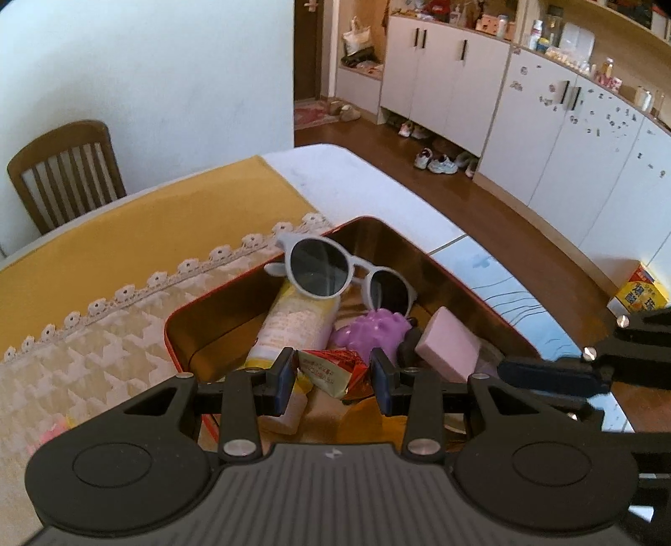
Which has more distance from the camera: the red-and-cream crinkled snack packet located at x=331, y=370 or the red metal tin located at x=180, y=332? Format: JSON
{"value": "red metal tin"}
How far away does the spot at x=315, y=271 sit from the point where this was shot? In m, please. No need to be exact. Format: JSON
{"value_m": 0.21}
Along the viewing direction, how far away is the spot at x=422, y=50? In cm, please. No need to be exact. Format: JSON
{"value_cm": 161}
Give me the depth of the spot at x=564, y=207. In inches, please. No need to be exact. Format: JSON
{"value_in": 53}
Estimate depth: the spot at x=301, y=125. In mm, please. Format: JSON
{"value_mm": 2249}
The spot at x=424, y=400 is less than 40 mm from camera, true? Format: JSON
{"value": false}
